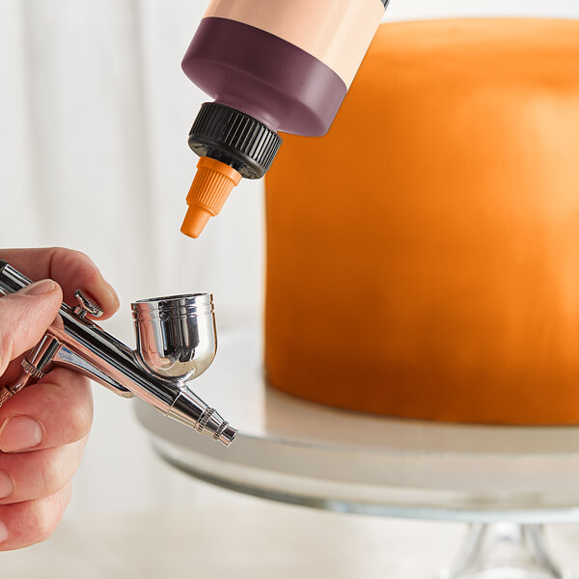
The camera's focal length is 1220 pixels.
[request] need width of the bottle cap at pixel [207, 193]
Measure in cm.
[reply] about 1.2 cm
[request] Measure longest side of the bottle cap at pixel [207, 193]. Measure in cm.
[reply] about 2.6 cm
